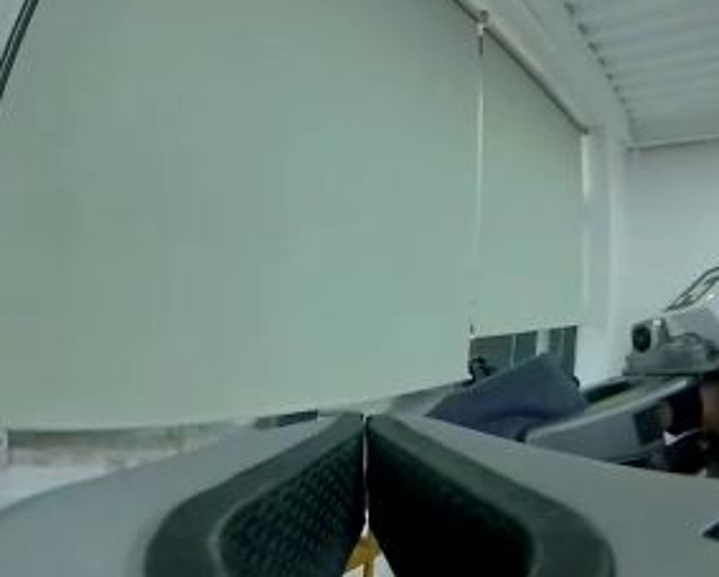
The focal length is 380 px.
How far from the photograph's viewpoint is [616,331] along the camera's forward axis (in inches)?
126.35

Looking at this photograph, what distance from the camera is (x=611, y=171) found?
3.210m

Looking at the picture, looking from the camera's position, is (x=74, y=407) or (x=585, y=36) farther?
(x=585, y=36)

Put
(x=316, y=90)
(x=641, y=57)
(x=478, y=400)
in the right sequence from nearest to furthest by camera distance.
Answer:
(x=478, y=400)
(x=316, y=90)
(x=641, y=57)

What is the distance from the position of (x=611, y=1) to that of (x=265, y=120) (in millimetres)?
2608

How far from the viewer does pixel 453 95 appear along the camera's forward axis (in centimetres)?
165.5

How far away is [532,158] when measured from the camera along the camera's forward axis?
2.298 metres

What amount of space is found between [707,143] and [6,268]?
5.240 m

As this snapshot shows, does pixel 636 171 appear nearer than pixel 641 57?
No

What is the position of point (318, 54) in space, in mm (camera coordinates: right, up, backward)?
(-137, 761, -1109)

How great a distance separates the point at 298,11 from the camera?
1.042 meters

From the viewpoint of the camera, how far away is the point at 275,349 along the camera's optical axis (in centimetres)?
105.7

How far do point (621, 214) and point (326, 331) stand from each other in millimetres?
3637

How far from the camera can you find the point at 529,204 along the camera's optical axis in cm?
223.1

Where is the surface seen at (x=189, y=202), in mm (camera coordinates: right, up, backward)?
(-415, 202, -873)

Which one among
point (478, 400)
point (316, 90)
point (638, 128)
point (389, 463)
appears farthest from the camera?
point (638, 128)

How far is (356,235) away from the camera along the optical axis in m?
1.245

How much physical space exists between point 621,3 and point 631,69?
0.955 meters

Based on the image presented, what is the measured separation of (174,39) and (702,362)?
1.136m

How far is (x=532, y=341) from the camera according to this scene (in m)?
2.572

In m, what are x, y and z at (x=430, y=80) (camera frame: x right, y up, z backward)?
(0.318, 0.917, -1.525)

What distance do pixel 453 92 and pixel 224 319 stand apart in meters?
1.465

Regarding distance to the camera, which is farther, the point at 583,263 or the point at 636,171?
the point at 636,171
